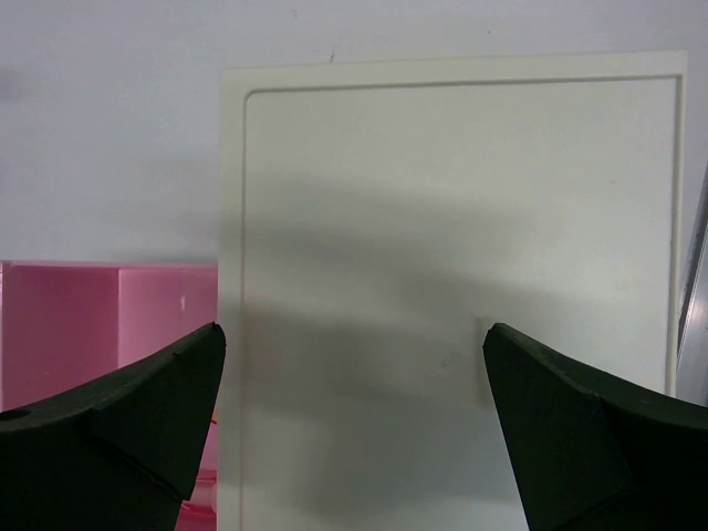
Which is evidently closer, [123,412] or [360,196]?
[123,412]

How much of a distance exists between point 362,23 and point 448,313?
0.256m

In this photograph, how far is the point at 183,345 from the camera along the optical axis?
0.120m

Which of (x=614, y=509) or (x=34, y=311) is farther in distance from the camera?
(x=34, y=311)

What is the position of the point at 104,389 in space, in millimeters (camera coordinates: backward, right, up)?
(-90, -53, -25)

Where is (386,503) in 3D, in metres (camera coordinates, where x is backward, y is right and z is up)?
(-0.167, 0.010, -0.090)

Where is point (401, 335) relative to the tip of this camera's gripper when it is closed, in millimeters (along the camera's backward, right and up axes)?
(-17, 18, -3)

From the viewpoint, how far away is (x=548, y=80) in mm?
155

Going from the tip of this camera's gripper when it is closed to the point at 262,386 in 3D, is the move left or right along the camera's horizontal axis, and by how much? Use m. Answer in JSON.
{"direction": "left", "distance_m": 0.037}

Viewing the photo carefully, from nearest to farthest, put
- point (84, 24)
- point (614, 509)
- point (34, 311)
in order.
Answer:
point (614, 509) < point (34, 311) < point (84, 24)

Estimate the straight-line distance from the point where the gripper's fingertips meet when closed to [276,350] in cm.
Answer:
4.0

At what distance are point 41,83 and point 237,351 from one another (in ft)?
1.118

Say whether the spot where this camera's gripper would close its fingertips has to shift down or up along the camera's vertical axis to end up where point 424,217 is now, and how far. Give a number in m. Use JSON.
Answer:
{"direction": "up", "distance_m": 0.042}

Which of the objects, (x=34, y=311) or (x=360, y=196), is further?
(x=34, y=311)

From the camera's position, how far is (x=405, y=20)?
0.315 m

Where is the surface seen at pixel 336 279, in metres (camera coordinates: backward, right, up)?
(-0.168, -0.010, -0.003)

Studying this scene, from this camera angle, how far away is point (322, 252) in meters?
0.168

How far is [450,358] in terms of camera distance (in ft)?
0.535

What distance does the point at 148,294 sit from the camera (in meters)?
0.261

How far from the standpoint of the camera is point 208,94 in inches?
13.29

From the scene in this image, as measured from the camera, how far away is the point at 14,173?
36.2cm

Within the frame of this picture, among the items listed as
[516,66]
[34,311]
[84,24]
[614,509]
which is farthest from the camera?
[84,24]

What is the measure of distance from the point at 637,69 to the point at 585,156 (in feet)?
0.111

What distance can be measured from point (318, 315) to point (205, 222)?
0.208 m

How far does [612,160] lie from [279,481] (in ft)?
0.571

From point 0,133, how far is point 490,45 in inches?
15.86

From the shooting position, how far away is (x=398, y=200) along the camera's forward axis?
0.164 m
